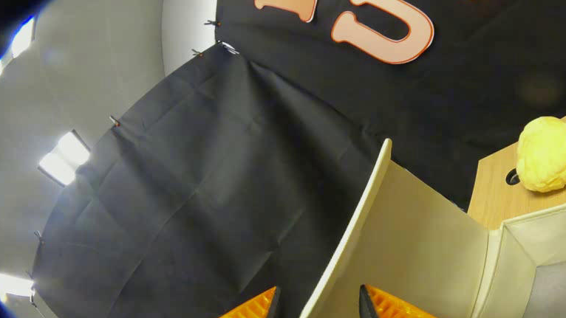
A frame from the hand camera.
the surface at (252, 60) distance from lens	114.0 cm
the surface at (256, 114) compared to the surface at (503, 188), nearer	The surface at (503, 188)
the surface at (175, 154) depth (from camera)	95.7 cm
the surface at (429, 118) depth from viewpoint	71.0 cm
the surface at (284, 38) depth (from camera)	89.7 cm
est. distance the surface at (429, 118) to the surface at (284, 38)	67.3 cm
the surface at (414, 60) depth from viewpoint	61.1 cm
